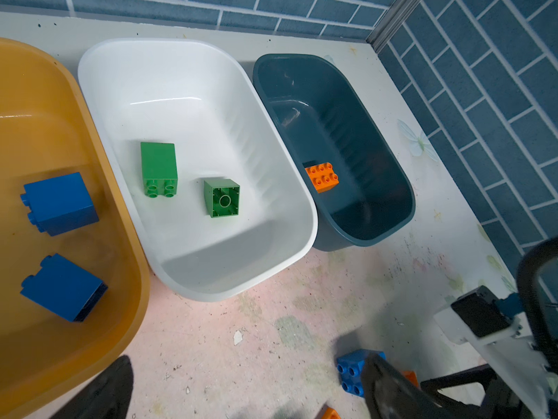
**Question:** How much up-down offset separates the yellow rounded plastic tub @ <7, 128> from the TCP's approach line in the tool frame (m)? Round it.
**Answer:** up: 0.07

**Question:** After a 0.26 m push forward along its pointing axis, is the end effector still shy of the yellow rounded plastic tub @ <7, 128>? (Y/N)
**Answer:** N.

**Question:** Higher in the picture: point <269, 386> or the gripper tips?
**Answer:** The gripper tips.

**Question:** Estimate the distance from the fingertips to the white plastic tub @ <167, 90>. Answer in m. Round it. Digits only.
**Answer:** 0.29

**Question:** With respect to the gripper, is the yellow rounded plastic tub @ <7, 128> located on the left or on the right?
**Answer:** left

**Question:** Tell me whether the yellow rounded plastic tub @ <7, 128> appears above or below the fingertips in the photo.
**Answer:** Above.

